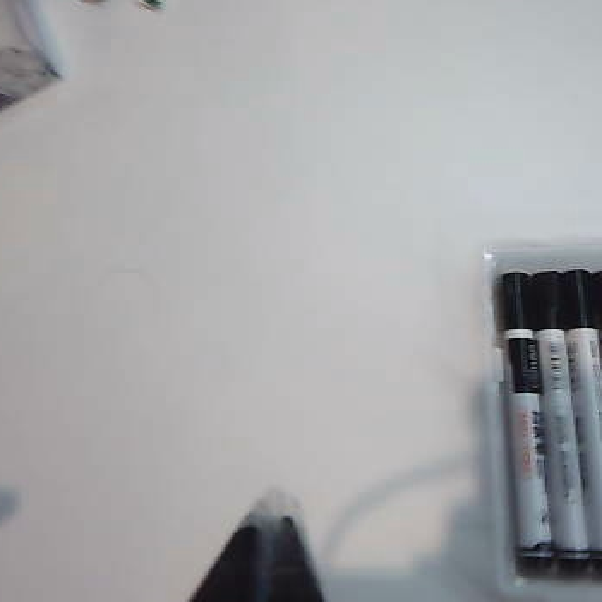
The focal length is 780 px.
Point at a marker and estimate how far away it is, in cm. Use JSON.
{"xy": [523, 381], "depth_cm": 39.3}
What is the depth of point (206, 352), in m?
0.439
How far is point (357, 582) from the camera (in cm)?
38.6
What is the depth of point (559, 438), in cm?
38.0
